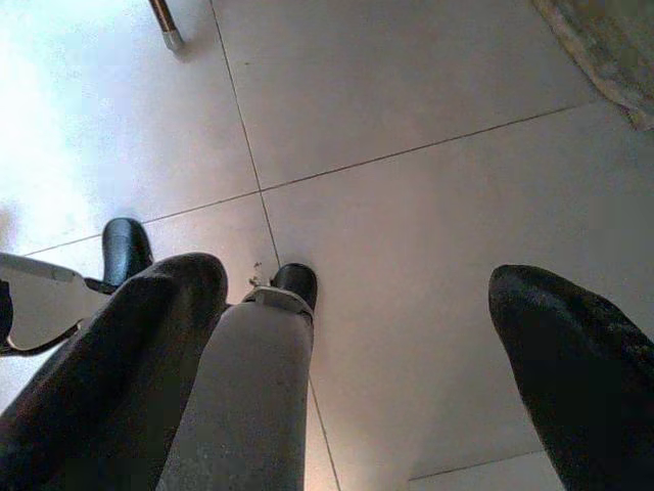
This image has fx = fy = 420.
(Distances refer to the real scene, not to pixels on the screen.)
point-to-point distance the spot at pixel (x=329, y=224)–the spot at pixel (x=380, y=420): 312 mm.
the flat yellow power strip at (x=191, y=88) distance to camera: Flat yellow power strip not found.
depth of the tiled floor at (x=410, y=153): 607 mm.
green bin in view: No.
